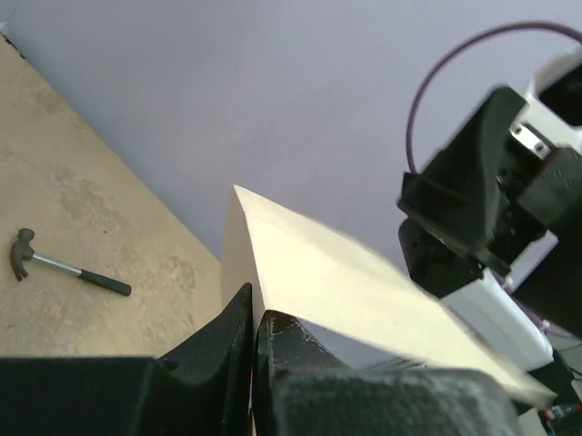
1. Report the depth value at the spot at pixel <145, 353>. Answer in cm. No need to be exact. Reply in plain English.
The photo places the spot at pixel <145, 353> at a depth of 55 cm.
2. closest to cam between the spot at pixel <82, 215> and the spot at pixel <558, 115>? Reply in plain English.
Between the spot at pixel <82, 215> and the spot at pixel <558, 115>, the one that comes first in depth is the spot at pixel <558, 115>.
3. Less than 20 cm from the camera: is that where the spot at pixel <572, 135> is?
no
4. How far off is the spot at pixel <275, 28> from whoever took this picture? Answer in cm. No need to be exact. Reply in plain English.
The estimated depth of the spot at pixel <275, 28> from the camera is 62 cm.
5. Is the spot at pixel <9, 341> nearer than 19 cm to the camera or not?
no
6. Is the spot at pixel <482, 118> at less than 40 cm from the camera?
yes
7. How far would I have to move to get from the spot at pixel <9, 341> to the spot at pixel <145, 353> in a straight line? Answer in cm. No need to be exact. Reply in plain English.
Going straight from the spot at pixel <9, 341> to the spot at pixel <145, 353> covers 18 cm.
